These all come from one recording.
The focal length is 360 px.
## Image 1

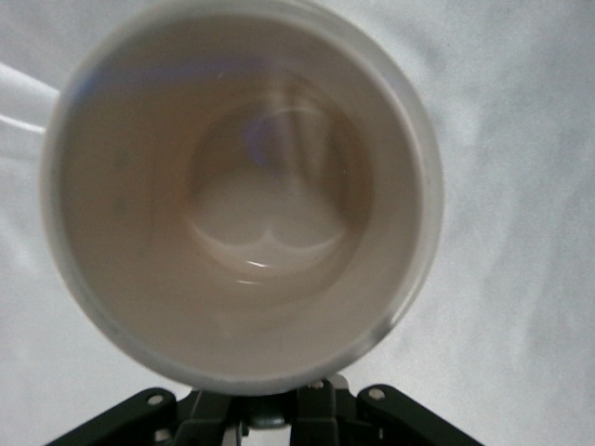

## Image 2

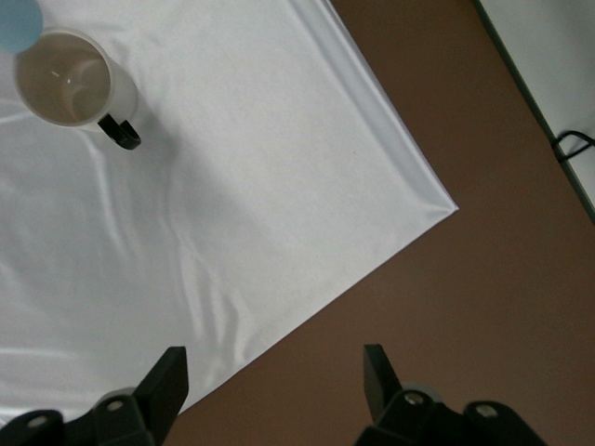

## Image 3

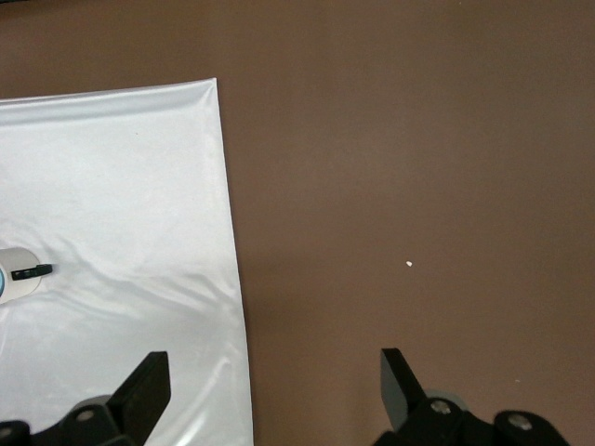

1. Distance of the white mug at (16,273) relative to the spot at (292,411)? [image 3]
About 52 centimetres.
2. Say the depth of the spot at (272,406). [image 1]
Depth: 11 centimetres.
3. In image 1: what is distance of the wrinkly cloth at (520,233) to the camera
20 centimetres from the camera.
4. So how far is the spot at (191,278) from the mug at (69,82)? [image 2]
roughly 28 centimetres
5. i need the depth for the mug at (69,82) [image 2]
I'd say 43 centimetres.
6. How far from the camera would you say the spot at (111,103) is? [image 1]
The depth is 10 centimetres.
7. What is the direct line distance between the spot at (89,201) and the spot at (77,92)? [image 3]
Estimated: 19 centimetres.
